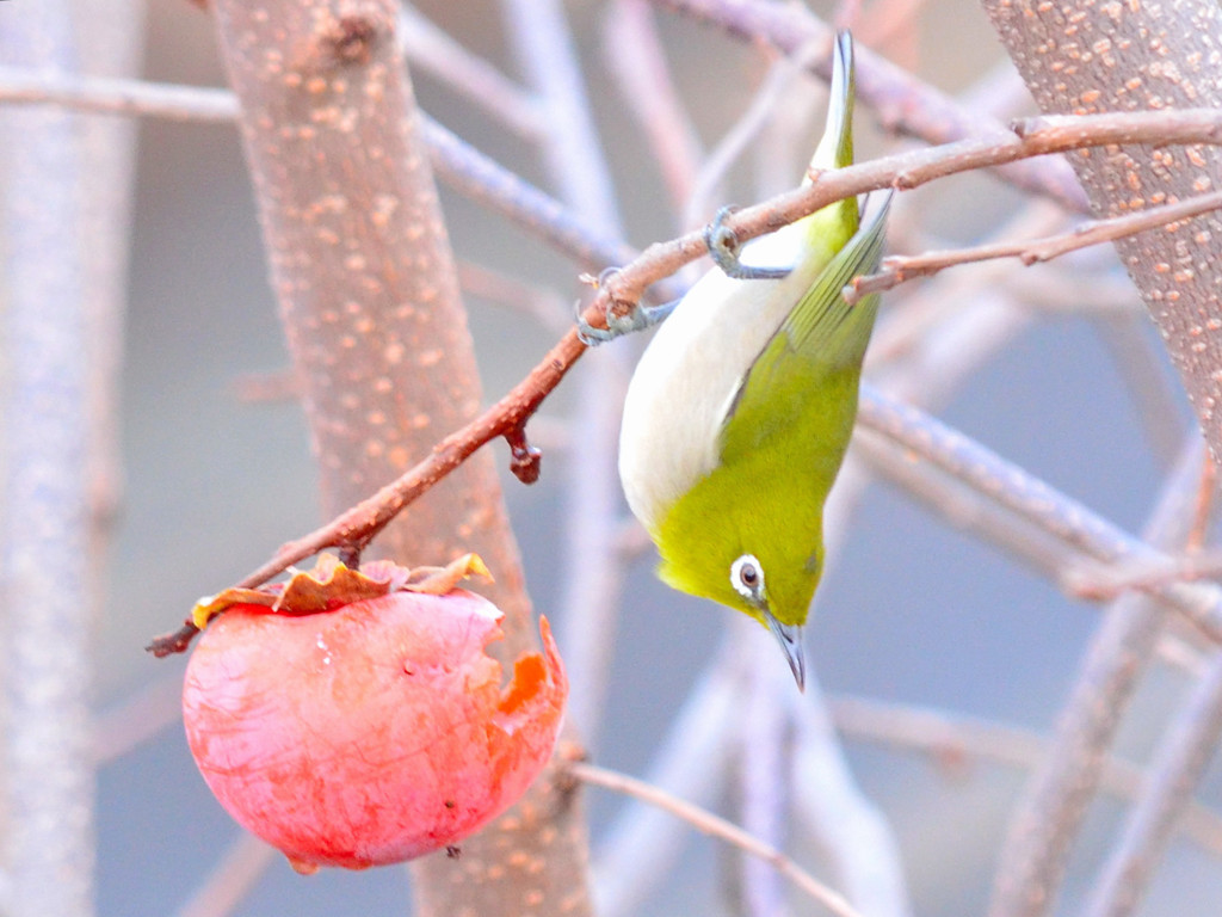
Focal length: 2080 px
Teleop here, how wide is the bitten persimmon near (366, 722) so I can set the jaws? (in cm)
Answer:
In reality, the bitten persimmon near (366, 722) is 6.2 cm wide.
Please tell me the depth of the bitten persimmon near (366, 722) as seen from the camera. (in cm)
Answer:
The z-distance from the camera to the bitten persimmon near (366, 722) is 34.4 cm.
